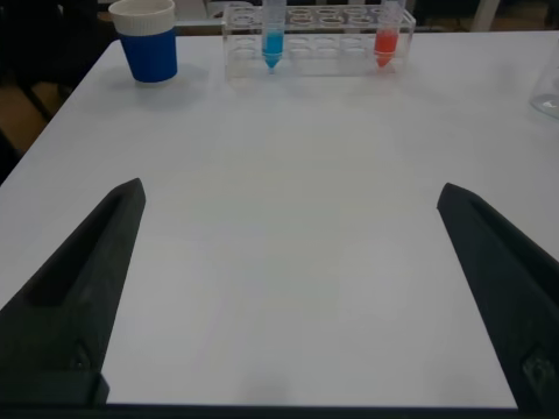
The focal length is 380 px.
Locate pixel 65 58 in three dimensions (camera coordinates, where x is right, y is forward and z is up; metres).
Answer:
(-0.702, 1.188, 0.495)

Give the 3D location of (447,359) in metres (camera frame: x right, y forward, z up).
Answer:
(0.102, 0.234, -0.091)

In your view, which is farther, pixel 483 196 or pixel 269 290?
pixel 483 196

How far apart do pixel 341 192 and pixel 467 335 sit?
0.15 meters

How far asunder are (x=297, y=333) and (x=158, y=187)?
0.18 metres

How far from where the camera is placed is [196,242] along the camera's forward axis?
29.3 centimetres

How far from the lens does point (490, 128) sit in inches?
16.65

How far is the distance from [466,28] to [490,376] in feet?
10.18

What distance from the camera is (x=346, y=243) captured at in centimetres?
29.7

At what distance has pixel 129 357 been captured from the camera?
0.741 feet

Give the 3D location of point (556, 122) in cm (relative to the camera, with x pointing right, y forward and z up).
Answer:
(30.9, 43.5, 9.7)

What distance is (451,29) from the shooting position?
270.5 centimetres

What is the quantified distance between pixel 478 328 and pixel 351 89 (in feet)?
1.09

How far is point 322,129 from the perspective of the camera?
1.361ft

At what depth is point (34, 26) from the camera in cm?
133.3

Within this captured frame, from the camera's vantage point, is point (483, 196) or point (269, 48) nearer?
point (483, 196)

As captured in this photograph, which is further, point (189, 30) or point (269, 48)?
point (189, 30)

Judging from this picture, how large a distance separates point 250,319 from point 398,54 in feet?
1.44

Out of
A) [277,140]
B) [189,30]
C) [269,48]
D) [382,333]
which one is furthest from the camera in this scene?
[189,30]

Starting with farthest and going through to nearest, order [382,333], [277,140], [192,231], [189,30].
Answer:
1. [189,30]
2. [277,140]
3. [192,231]
4. [382,333]

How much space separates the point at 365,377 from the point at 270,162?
214mm

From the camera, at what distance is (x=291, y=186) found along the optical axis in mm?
345

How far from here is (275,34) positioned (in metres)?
0.48
